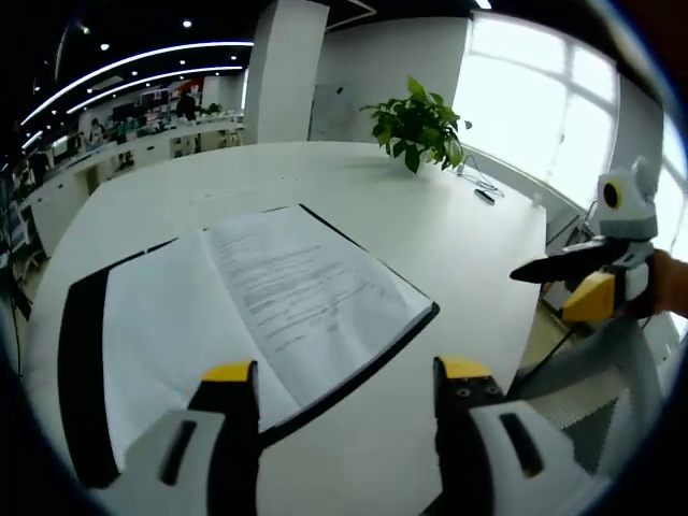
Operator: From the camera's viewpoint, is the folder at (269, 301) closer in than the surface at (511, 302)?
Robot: yes
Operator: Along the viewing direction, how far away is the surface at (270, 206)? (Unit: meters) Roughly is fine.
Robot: 0.41 meters.
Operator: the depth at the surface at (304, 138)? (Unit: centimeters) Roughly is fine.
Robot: Roughly 275 centimeters from the viewpoint.
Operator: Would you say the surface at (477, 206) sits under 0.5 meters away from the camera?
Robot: no
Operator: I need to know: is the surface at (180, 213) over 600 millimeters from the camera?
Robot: no
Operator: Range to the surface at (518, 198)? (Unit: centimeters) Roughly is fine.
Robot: Somewhere near 108 centimeters.
